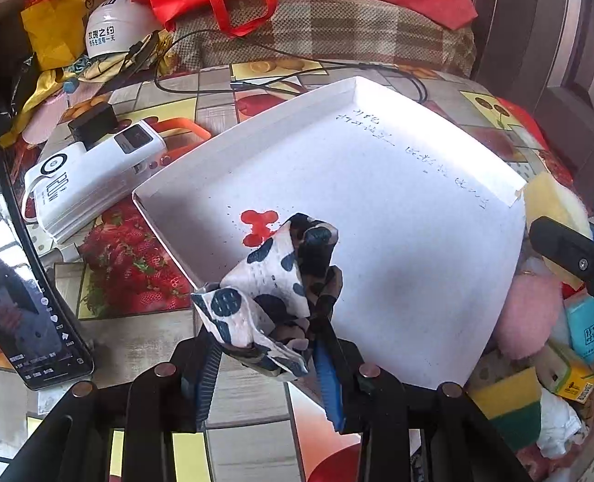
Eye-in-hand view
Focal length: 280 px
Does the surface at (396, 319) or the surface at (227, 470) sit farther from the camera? Probably the surface at (396, 319).
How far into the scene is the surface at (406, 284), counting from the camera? Maybe 20.0 cm.
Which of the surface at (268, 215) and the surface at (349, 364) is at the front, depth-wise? The surface at (349, 364).
